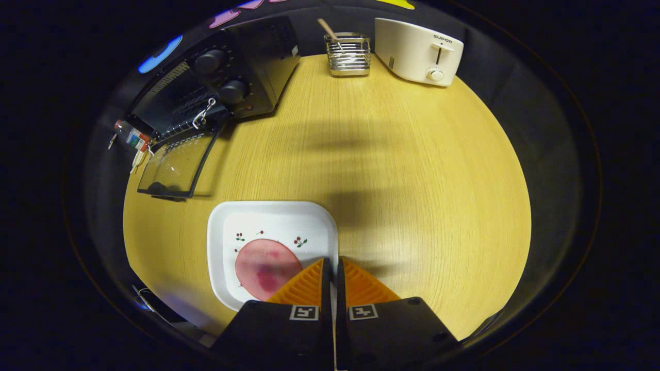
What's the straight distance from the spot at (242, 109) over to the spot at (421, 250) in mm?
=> 302 mm.
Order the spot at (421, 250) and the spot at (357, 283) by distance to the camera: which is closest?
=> The spot at (357, 283).
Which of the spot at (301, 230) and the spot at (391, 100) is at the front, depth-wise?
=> The spot at (301, 230).
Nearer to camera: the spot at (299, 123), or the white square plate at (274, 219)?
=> The white square plate at (274, 219).
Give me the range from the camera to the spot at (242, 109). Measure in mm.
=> 184 mm.
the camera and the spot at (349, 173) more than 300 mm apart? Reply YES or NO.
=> NO.
